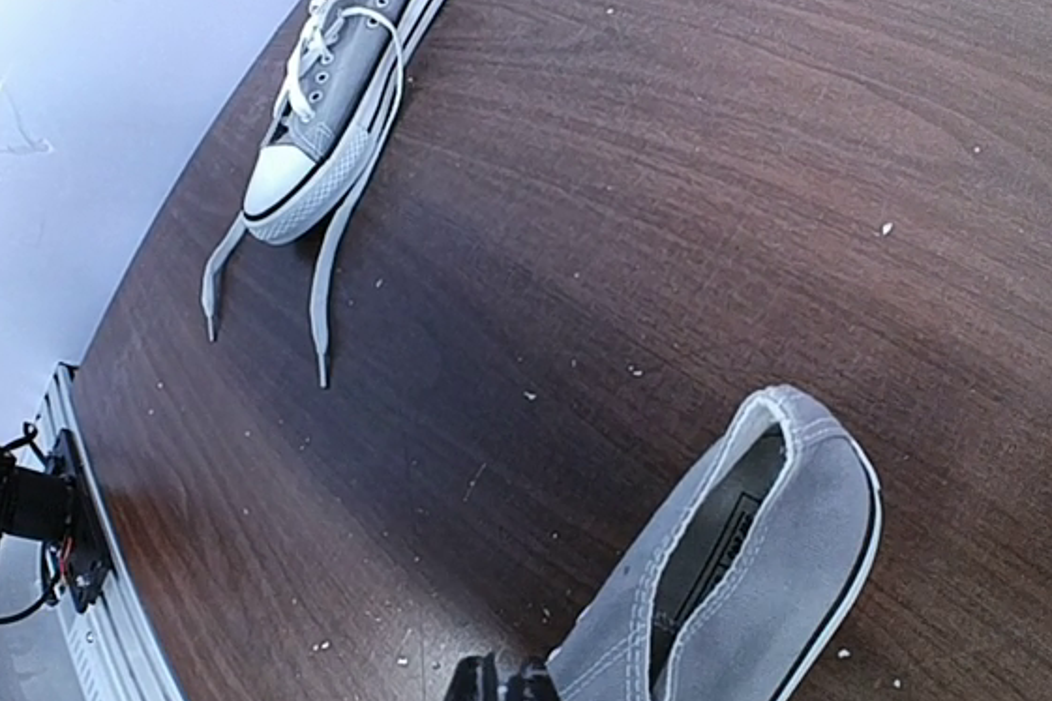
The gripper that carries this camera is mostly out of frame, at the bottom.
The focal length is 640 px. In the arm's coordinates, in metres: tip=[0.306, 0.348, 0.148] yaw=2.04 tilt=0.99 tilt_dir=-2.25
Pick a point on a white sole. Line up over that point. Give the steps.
White sole: at (299, 214)
Spot straight below the gripper: (647, 658)
Error right in the image ≈ -0.201 m
Error up in the image ≈ 0.241 m
Image right, in the arm's axes = (cos(yaw), sin(yaw)) = (cos(2.04), sin(2.04)) = (-0.452, 0.892)
Image up, in the arm's axes = (-sin(yaw), cos(yaw)) = (-0.892, -0.452)
Move = error right × image right + error up × image up = -0.201 × (-0.452, 0.892) + 0.241 × (-0.892, -0.452) = (-0.124, -0.288) m
Goal = tip + move = (0.306, 0.348) + (-0.124, -0.288) = (0.182, 0.060) m
Distance to move = √((-0.124)² + (-0.288)²) = 0.314 m
Lined up already (within 0.02 m)? 0.314 ≥ 0.02, so no
